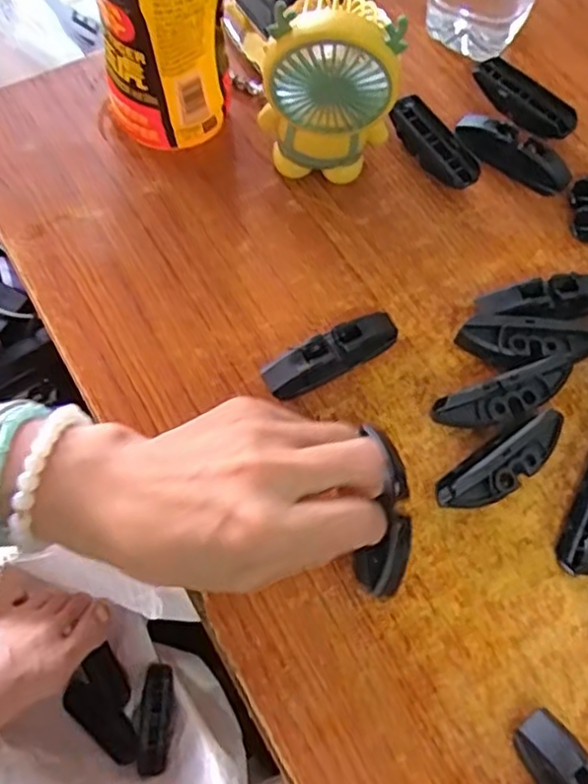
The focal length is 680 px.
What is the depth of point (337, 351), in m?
0.330
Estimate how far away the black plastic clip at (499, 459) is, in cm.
31.6
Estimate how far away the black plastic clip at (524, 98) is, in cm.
42.7
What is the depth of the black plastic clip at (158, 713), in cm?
51.6
